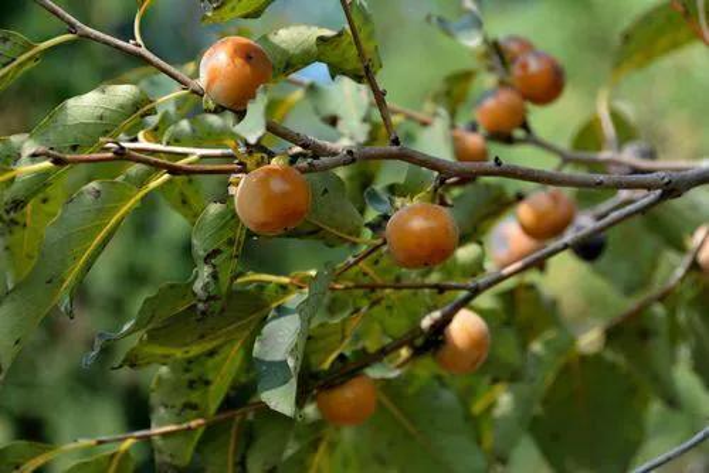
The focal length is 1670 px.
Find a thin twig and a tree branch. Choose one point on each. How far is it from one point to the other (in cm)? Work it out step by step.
Thin twig: pixel (136, 159), depth ≈ 54.3 cm
Tree branch: pixel (484, 285), depth ≈ 61.9 cm
Offset across the image ≈ 12.7 cm
Depth offset = 61.9 - 54.3 = 7.6 cm
Total distance = √(offset across the image² + depth offset²) = √(12.7² + 7.6²) = 14.8 cm
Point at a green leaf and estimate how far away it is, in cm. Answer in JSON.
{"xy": [203, 327], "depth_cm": 60.9}
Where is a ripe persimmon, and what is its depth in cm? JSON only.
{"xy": [272, 198], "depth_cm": 53.4}
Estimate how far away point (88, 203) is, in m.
0.575
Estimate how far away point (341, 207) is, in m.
0.598
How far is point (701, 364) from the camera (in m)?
0.803
